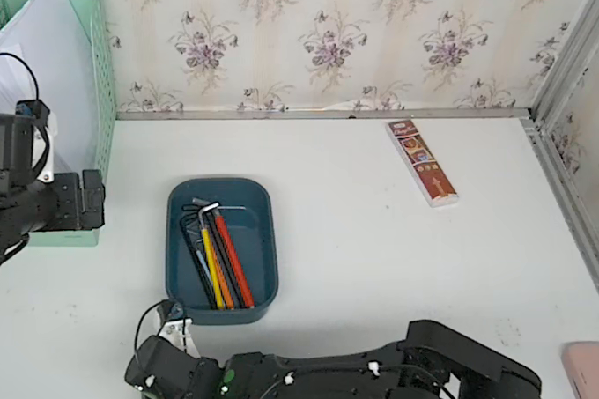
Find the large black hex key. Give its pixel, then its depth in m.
(191, 227), 1.064 m
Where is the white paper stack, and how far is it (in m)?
(43, 51), 0.949 m
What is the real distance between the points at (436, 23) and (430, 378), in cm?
76.9
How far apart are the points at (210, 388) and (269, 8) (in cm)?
67.1
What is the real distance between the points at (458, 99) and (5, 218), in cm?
99.1
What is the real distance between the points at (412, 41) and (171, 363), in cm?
77.1
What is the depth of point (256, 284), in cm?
98.3
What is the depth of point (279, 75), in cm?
121.4
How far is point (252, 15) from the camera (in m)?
1.123
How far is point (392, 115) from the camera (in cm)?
127.5
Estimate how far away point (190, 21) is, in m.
1.129
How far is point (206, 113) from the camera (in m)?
1.272
